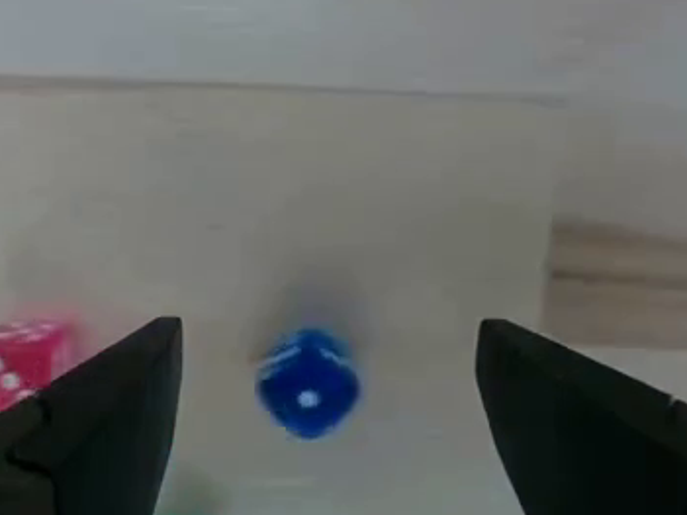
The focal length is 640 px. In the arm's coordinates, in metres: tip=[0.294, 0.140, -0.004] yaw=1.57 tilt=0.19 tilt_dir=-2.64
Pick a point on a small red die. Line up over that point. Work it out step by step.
Small red die: pixel (20, 361)
Spot straight below the gripper: (332, 324)
Gap right in the image ≈ -0.054 m
Gap up in the image ≈ -0.004 m
Image right, in the arm's axes = (cos(yaw), sin(yaw)) = (cos(1.57), sin(1.57)) = (0.001, 1.000)
Image up, in the arm's axes = (-sin(yaw), cos(yaw)) = (-1.000, 0.001)
Move = gap right × image right + gap up × image up = -0.054 × (0.001, 1.000) + (-0.004) × (-1.000, 0.001) = (0.004, -0.054) m
Target = tip + move = (0.294, 0.140) + (0.004, -0.054) = (0.298, 0.086) m
Distance to move = √(0.004² + (-0.054)²) = 0.054 m
Lined up to begin with (within 0.02 m)? 0.054 ≥ 0.02, so no
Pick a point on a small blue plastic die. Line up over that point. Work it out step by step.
Small blue plastic die: pixel (310, 382)
Spot straight below the gripper: (332, 324)
Gap right in the image ≈ -0.004 m
Gap up in the image ≈ -0.007 m
Image right, in the arm's axes = (cos(yaw), sin(yaw)) = (cos(1.57), sin(1.57)) = (0.001, 1.000)
Image up, in the arm's axes = (-sin(yaw), cos(yaw)) = (-1.000, 0.001)
Move = gap right × image right + gap up × image up = -0.004 × (0.001, 1.000) + (-0.007) × (-1.000, 0.001) = (0.007, -0.004) m
Target = tip + move = (0.294, 0.140) + (0.007, -0.004) = (0.301, 0.136) m
Distance to move = √(0.007² + (-0.004)²) = 0.008 m
Lined up to begin with (within 0.02 m)? 0.008 < 0.02, so yes
